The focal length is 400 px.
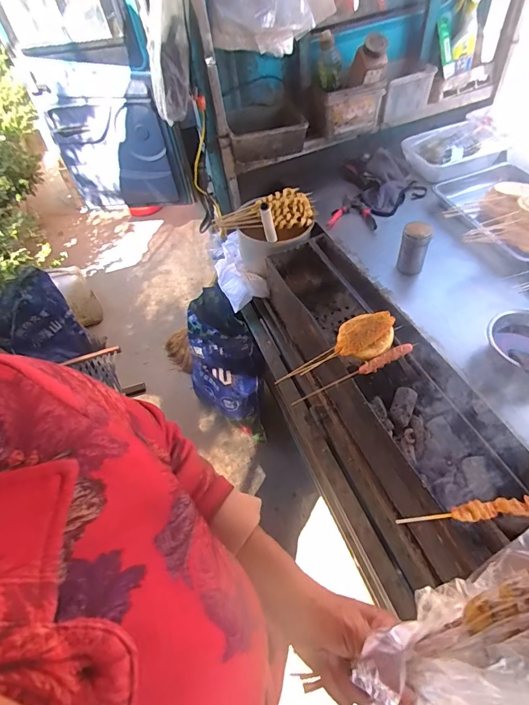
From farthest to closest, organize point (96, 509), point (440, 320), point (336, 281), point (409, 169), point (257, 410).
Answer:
point (257, 410), point (409, 169), point (336, 281), point (440, 320), point (96, 509)

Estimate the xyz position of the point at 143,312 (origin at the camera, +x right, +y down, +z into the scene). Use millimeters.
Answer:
(-617, -203, 2037)

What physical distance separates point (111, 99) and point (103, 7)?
0.304 meters

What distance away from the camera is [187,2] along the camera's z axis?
90.1 centimetres

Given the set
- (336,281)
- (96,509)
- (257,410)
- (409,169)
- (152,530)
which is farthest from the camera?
(257,410)

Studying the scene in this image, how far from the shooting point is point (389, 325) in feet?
2.765

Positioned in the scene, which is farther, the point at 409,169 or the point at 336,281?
the point at 409,169

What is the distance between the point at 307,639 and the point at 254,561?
7.5 centimetres

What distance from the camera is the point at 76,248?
7.615 feet

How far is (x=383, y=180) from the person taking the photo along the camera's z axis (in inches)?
47.01

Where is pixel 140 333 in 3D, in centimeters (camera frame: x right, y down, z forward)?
(-61.7, -9.5, 197.4)

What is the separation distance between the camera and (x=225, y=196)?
1.293 m

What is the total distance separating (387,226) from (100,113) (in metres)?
1.323

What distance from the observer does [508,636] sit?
0.271m

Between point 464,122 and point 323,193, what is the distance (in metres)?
0.509

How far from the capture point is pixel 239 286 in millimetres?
1264

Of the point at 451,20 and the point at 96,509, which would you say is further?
the point at 451,20

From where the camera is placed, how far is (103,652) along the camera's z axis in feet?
0.438

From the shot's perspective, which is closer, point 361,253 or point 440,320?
point 440,320

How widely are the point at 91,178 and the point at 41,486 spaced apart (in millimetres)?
2075

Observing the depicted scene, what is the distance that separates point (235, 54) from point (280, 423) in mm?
1186

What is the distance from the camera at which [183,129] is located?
1751 millimetres

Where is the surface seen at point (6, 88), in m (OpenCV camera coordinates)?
(-1.417, -1.449, 2.188)
